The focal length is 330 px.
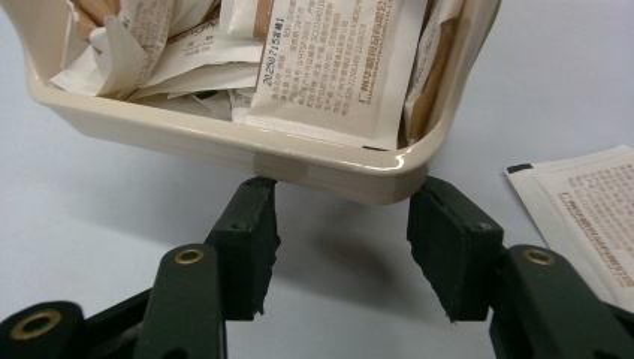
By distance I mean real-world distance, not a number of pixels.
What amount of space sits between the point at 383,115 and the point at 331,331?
0.249 ft

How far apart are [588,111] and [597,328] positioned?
0.14 m

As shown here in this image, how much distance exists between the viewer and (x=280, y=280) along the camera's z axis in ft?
0.41

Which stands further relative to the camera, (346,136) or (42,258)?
(42,258)

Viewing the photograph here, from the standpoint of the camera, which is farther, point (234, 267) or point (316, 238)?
point (316, 238)

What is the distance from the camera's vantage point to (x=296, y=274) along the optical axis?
0.414 feet

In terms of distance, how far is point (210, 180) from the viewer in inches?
6.09

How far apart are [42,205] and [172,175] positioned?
67 millimetres

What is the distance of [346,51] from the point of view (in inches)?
3.83

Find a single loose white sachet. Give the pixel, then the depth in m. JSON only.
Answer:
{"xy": [580, 214], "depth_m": 0.124}

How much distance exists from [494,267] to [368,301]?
58mm

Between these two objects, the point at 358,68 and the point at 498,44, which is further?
the point at 498,44

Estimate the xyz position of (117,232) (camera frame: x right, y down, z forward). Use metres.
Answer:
(-0.090, 0.024, 0.147)

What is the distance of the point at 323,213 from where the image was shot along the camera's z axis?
13.8cm

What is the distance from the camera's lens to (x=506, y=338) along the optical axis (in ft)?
0.21

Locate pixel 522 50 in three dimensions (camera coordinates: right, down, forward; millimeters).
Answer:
(110, -69, 172)

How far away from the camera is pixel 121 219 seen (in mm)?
150

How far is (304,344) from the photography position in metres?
0.11
